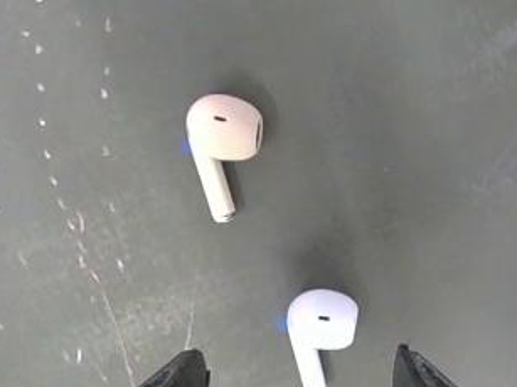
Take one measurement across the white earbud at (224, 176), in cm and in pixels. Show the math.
Physical span ~ 3.2 cm
Edges: (224, 95), (224, 221)
Apparent span = 221 - 95 = 126 px
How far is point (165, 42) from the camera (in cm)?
16.1
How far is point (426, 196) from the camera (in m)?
0.162
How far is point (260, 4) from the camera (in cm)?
15.4
